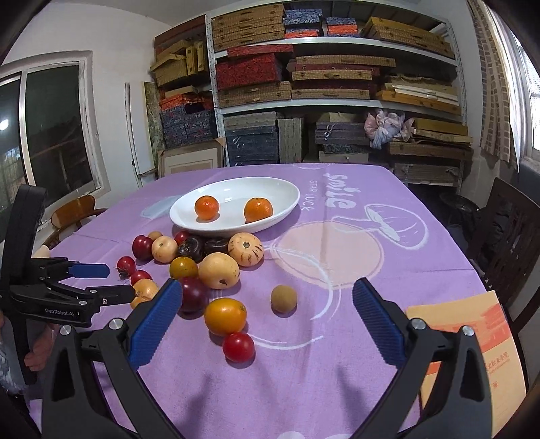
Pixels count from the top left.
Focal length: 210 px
Measured in 3D, the distance from the small red cherry tomato seen at column 238, row 347 to the small tan round fruit seen at column 284, row 298 is 3 inches.
Edge to edge, the small tan round fruit seen at column 284, row 298 spans 1 inch.
Looking at the small tan round fruit seen at column 284, row 298 and the yellow-orange fruit seen at column 225, row 316, what sits nearer the lens is the yellow-orange fruit.
From the lens, the small red cherry tomato seen at column 238, row 347 is about 6 inches away.
